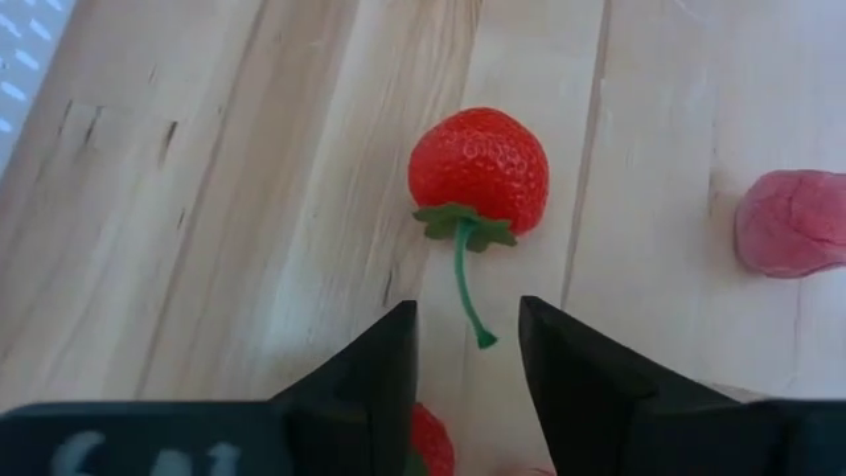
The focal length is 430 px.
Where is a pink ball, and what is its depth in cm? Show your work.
Pixel: (791, 222)
Endpoints: (789, 171), (789, 278)
Span in pixels = 278 - 171 = 107 px
Actual span: about 3.2 cm
Distance from the camera = focal length * actual span / span in pixels = 430 * 3.2 / 107 = 12.9 cm
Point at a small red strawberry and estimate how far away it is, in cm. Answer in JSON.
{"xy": [430, 444], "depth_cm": 10.8}
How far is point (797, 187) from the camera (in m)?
0.12
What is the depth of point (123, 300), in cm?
13.1
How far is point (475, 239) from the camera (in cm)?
11.7
